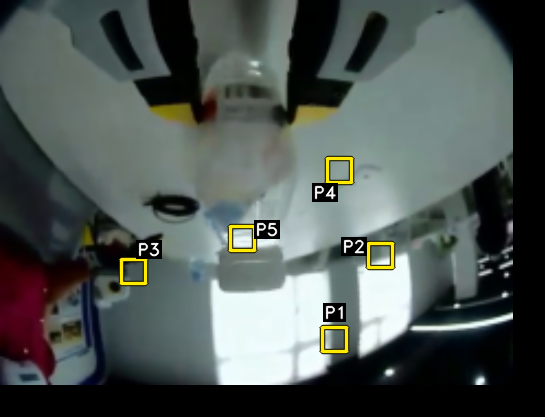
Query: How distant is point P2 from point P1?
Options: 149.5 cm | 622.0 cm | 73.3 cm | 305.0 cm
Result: 149.5 cm
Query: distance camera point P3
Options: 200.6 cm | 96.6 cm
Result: 200.6 cm
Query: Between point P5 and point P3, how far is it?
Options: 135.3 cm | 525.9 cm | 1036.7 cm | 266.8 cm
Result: 266.8 cm
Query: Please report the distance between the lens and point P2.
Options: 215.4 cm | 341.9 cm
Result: 215.4 cm
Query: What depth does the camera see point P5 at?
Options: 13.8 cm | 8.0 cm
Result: 8.0 cm
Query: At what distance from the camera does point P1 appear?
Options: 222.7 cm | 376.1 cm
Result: 222.7 cm
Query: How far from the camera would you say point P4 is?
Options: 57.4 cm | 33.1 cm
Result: 33.1 cm
